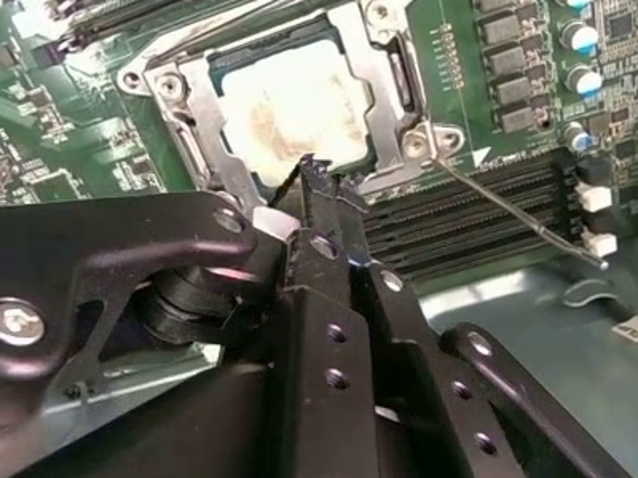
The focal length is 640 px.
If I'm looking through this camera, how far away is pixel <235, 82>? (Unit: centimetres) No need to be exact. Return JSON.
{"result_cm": 20}
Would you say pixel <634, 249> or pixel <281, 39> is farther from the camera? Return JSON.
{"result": "pixel <634, 249>"}
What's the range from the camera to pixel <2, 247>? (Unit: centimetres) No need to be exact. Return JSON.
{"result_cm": 8}
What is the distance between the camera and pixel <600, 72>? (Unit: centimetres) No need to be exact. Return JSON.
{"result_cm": 21}
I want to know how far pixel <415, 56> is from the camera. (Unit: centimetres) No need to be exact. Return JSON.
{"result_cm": 20}
